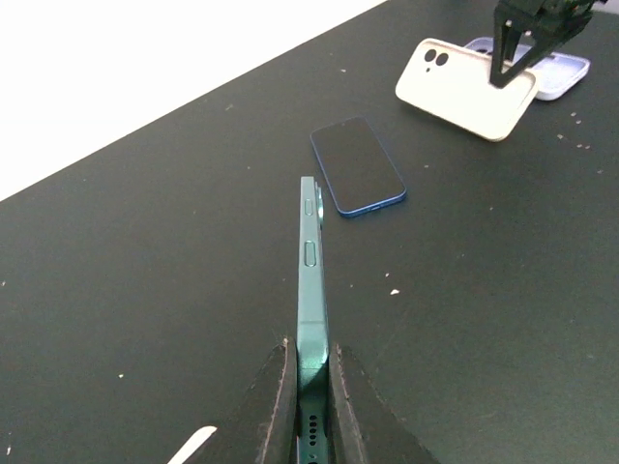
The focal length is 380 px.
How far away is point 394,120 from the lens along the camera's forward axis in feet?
1.501

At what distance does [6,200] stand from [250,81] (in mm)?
398

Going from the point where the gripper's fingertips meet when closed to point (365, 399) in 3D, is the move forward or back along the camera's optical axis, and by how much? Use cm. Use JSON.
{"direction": "back", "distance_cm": 2.9}

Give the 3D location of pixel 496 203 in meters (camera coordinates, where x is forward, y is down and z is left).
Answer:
(0.346, -0.029, -0.170)

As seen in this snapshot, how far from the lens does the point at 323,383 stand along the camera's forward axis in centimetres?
7.3

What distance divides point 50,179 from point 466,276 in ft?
1.883

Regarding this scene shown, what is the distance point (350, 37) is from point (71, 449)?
64.8cm

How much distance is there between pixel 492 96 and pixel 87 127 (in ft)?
1.816

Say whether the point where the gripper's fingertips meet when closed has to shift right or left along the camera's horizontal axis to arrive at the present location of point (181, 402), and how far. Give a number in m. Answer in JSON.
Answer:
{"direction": "left", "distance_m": 0.101}

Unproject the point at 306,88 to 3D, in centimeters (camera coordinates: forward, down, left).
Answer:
(55.0, -21.2, 0.7)

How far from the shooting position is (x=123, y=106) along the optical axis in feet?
1.880

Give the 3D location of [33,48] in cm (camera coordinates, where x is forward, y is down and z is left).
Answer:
(47.8, -23.7, 35.4)

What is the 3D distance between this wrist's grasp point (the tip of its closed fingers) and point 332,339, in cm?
20.8

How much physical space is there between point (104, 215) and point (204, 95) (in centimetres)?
26.1

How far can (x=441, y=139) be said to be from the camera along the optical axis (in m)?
0.417

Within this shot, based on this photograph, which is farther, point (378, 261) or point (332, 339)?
point (378, 261)

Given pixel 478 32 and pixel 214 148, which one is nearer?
pixel 214 148

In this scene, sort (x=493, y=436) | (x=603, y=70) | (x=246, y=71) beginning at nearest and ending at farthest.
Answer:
1. (x=493, y=436)
2. (x=603, y=70)
3. (x=246, y=71)

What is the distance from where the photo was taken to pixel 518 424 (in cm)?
23.4

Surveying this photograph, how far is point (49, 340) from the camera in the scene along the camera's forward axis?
358 millimetres

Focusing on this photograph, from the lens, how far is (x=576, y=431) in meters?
0.225

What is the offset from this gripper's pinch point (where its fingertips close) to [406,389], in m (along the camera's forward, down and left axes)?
(0.166, 0.074, -0.066)

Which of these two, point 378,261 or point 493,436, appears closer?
point 493,436

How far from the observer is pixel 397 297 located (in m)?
0.308

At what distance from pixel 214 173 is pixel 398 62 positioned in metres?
0.308

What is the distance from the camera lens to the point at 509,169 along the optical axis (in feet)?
1.207

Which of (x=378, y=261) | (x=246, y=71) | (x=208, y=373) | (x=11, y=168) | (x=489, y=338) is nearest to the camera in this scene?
(x=489, y=338)
